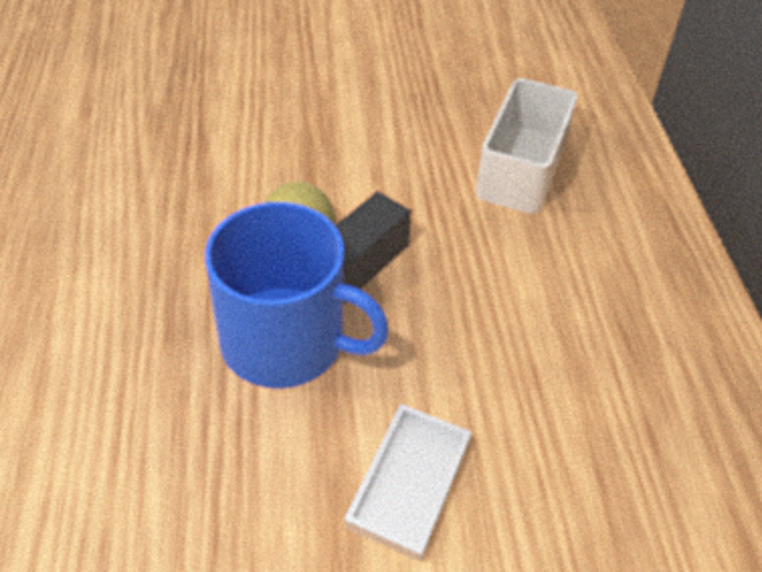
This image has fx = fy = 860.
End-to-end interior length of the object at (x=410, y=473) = 80 millimeters
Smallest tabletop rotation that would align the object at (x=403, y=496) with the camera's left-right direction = 67 deg
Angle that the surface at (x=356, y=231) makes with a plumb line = 90 deg
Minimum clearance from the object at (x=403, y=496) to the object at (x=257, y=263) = 37 millimeters
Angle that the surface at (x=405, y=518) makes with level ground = 0 deg
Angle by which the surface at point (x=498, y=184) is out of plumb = 0 deg
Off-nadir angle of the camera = 40 deg
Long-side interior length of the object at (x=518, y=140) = 98 millimeters
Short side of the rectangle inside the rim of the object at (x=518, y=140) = 49 millimeters
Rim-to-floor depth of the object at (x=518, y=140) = 48 millimeters
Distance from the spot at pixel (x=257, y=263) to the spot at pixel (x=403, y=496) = 190 millimeters
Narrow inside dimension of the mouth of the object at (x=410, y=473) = 42 millimeters
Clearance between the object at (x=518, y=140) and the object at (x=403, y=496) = 216 millimeters
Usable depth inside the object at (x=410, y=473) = 8 millimeters
